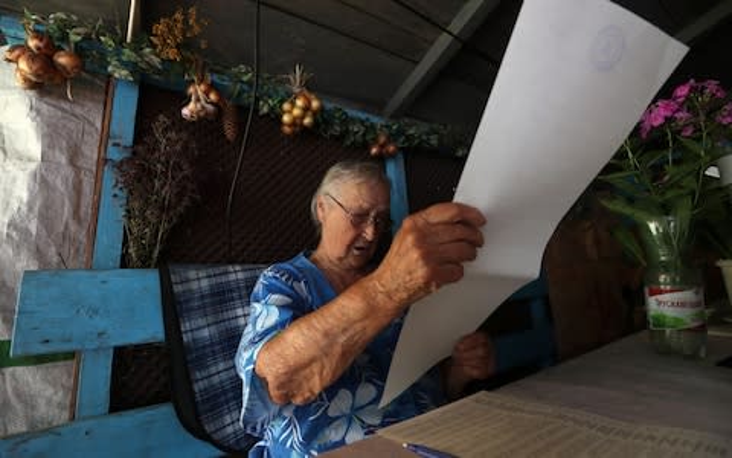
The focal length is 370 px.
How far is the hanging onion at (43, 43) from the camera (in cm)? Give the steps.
Edges: (25, 40), (57, 49)
Physical size ~ 6.3 cm
Size in pixels = sqrt((57 - 25)**2 + (49 - 40)**2) = 33 px
Depth = focal length * physical size / size in pixels = 370 * 6.3 / 33 = 70.6 cm
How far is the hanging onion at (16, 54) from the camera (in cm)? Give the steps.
Edges: (5, 61), (23, 44)
Physical size ~ 4.5 cm
Size in pixels = sqrt((23 - 5)**2 + (61 - 44)**2) = 25 px
Depth = focal length * physical size / size in pixels = 370 * 4.5 / 25 = 66.6 cm
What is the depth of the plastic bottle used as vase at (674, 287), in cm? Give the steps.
Edges: (667, 216), (681, 355)
Physical size ~ 23.1 cm
Size in pixels = sqrt((681 - 667)**2 + (355 - 216)**2) = 140 px
Depth = focal length * physical size / size in pixels = 370 * 23.1 / 140 = 61.0 cm
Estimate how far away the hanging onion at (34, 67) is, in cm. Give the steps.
Edges: (16, 70), (57, 70)
Physical size ~ 7.6 cm
Size in pixels = 57 - 16 = 41 px
Depth = focal length * physical size / size in pixels = 370 * 7.6 / 41 = 68.6 cm
